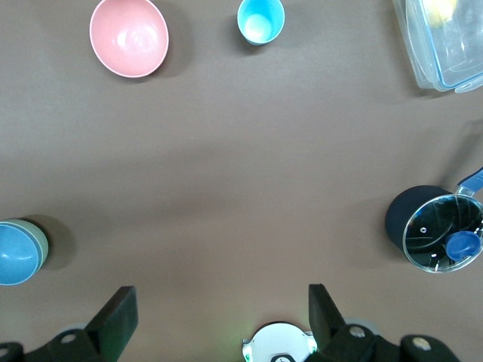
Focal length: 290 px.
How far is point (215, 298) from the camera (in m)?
0.704
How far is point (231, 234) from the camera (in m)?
0.660
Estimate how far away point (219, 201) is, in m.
0.638
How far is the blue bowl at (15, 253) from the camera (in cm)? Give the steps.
True size ≈ 13.0 cm
Opposite edges: (24, 220), (24, 281)
Apparent size = 281 − 220 = 61 px
Distance from the camera = focal length × true size ÷ apparent size = 290 × 13.0 ÷ 61 = 61.8 cm
